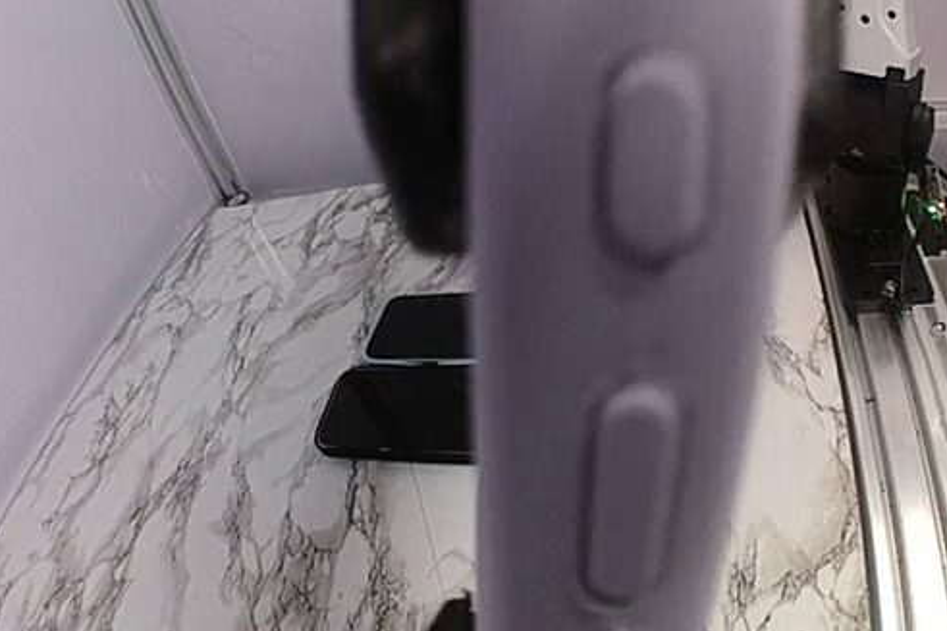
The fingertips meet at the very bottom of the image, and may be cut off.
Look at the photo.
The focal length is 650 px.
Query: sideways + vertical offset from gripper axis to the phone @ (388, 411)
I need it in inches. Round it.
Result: left: 5 in, down: 7 in
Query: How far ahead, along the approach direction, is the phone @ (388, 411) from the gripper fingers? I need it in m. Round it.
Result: 0.30 m
